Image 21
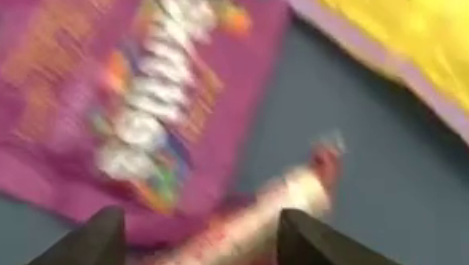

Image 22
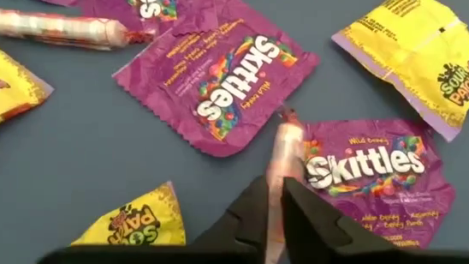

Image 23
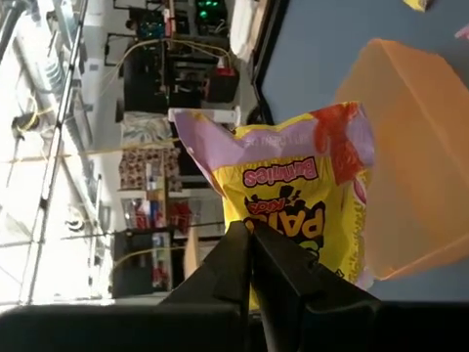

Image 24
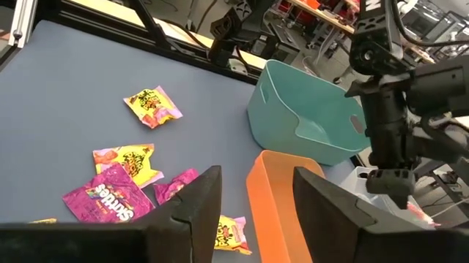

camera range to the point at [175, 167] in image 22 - 12.8 cm
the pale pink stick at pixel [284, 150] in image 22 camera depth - 12.3 cm
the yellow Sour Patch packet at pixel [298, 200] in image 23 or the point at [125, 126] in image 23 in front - The yellow Sour Patch packet at pixel [298, 200] in image 23
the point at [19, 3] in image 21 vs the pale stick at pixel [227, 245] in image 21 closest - The pale stick at pixel [227, 245] in image 21
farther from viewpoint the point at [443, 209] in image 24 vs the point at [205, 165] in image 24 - The point at [443, 209] in image 24
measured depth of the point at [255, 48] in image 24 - 228.1 cm
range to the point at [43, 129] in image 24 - 30.9 cm
